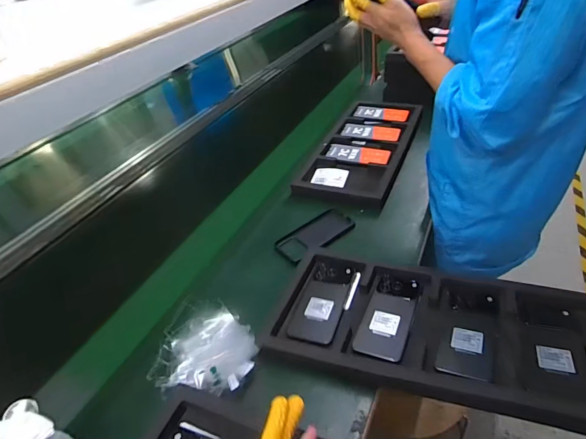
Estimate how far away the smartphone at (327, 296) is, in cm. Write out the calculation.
Edges: (342, 259), (303, 341)
True span across the view ≈ 15.3 cm
Apparent span = sqrt((342 - 303)^2 + (341 - 259)^2) = 91 px
Focal length ≈ 380 px
Distance from the camera = focal length * true span / apparent span = 380 * 15.3 / 91 = 63.9 cm
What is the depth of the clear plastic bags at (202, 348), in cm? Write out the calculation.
Edges: (159, 349), (258, 349)
True span across the view ≈ 15.3 cm
Apparent span = 258 - 159 = 99 px
Distance from the camera = focal length * true span / apparent span = 380 * 15.3 / 99 = 58.7 cm
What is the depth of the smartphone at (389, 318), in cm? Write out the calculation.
Edges: (400, 276), (375, 358)
True span across the view ≈ 13.6 cm
Apparent span = sqrt((400 - 375)^2 + (358 - 276)^2) = 86 px
Distance from the camera = focal length * true span / apparent span = 380 * 13.6 / 86 = 60.1 cm
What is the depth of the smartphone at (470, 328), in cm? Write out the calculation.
Edges: (473, 287), (463, 377)
True span across the view ≈ 13.4 cm
Apparent span = sqrt((473 - 463)^2 + (377 - 287)^2) = 91 px
Distance from the camera = focal length * true span / apparent span = 380 * 13.4 / 91 = 56.0 cm
